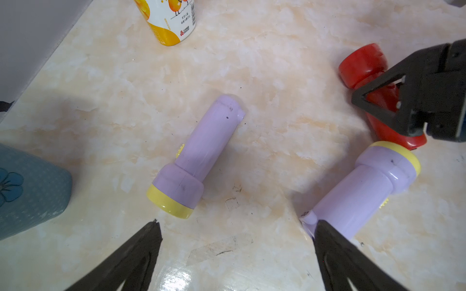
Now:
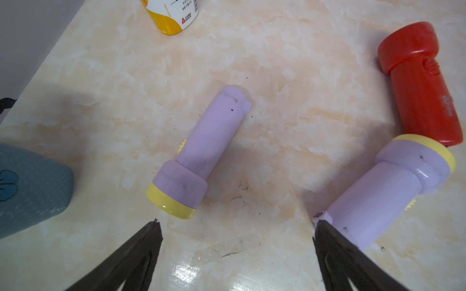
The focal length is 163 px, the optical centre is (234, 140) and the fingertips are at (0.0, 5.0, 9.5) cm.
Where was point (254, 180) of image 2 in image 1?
[247, 182]
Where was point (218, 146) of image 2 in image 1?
[214, 151]
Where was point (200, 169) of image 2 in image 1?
[197, 172]
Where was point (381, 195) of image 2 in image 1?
[359, 195]
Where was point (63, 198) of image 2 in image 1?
[62, 200]
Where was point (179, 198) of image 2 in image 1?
[178, 198]
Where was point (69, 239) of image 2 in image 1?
[66, 241]
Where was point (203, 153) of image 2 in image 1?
[200, 157]
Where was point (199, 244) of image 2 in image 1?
[195, 243]
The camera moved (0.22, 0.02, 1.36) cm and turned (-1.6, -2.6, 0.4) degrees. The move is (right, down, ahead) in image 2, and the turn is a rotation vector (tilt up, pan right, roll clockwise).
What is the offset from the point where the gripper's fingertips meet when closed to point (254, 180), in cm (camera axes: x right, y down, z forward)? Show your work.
Match in image 1: (247, 182)
Lens distortion: small
Corrected for the turn = (247, 182) rotated by (1.6, 2.6, -0.4) degrees = (255, 177)
Shift in y = 177 - 180 = -3 px, too small to triangulate
Depth ≈ 17.2 cm
Right of the camera ≈ 2.1 cm
Down from the camera ≈ 4.0 cm
Offset = (right, down, depth) - fingertips = (2.1, 4.0, 17.2) - (0.0, 5.0, 9.5) = (2.1, -1.0, 7.7) cm
Between the fingers? no
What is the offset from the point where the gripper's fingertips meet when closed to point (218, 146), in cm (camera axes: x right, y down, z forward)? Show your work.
Match in image 1: (214, 151)
Lens distortion: small
Corrected for the turn = (214, 151) rotated by (1.6, 2.6, -0.4) degrees = (222, 147)
Shift in x = 222 - 218 = 4 px, too small to triangulate
Depth ≈ 15.2 cm
Right of the camera = (x - centre x) · depth / focal length = (218 - 234) · 15.2 / 163 = -1.5 cm
Down from the camera = (y - centre y) · depth / focal length = (146 - 140) · 15.2 / 163 = 0.6 cm
Offset = (right, down, depth) - fingertips = (-1.5, 0.6, 15.2) - (0.0, 5.0, 9.5) = (-1.5, -4.4, 5.7) cm
Between the fingers? no
